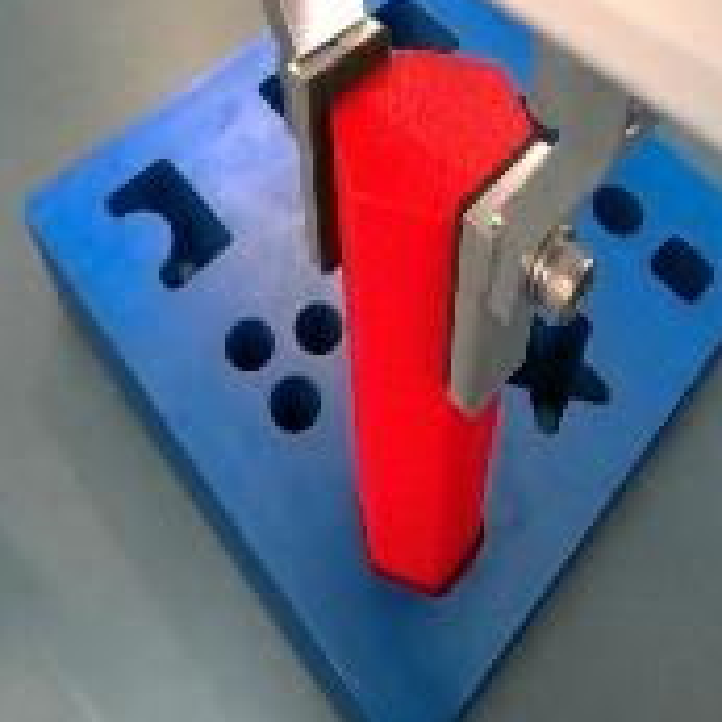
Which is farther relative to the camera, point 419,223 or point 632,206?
point 632,206

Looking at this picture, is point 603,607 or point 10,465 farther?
point 10,465

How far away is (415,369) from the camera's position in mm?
145

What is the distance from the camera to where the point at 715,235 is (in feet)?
0.904

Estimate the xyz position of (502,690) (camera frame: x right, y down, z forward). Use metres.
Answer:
(0.054, 0.094, 0.240)

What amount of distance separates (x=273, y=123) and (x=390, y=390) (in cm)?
17.2

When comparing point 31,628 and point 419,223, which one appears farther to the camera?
point 31,628

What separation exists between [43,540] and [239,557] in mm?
86

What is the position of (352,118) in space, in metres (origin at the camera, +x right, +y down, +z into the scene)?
(-0.002, -0.036, 0.134)

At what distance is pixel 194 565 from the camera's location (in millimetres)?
261

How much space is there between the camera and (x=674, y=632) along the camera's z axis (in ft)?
0.821

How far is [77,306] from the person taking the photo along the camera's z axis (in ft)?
0.900

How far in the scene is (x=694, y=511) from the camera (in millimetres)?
273

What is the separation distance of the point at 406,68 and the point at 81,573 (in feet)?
0.662

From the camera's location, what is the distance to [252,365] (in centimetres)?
26.2

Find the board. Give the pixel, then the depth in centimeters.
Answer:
(490,665), 19.6 centimeters

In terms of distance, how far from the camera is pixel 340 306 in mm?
253

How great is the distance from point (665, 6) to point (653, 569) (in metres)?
0.229
